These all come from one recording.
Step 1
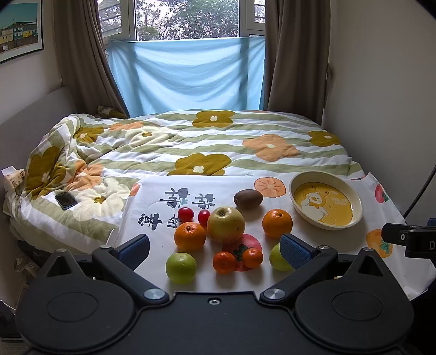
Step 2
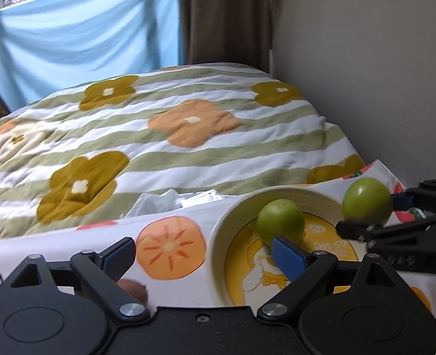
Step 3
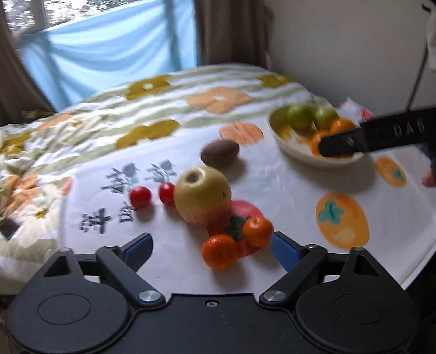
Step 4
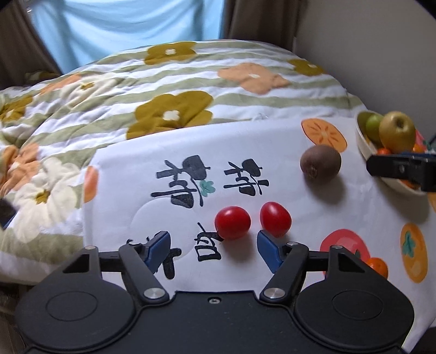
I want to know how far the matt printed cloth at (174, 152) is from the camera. 0.252 m.
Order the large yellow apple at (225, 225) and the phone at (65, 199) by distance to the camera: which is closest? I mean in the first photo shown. The large yellow apple.
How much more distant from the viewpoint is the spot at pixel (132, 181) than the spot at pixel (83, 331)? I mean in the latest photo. 0.187 m.
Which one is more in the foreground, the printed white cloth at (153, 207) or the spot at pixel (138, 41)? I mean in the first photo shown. The printed white cloth at (153, 207).
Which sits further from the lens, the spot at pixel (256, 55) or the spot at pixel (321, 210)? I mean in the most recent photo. The spot at pixel (256, 55).
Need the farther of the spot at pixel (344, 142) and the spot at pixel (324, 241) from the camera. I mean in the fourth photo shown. The spot at pixel (344, 142).
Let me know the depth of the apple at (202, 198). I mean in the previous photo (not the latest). 0.237 m.
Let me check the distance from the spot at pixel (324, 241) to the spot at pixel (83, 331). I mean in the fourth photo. 0.224 m.
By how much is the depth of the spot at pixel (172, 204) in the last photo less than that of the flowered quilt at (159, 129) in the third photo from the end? 0.536 m.
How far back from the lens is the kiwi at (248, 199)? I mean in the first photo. 0.442 m.
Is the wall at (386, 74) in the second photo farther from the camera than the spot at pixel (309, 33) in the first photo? No.
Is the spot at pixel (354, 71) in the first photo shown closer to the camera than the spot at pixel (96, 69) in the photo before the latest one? Yes.
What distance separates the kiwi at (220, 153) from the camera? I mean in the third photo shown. 0.326 m.
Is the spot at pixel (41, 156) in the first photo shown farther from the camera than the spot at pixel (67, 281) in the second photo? Yes.
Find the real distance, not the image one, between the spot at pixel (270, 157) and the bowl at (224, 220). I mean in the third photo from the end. 0.439 m.
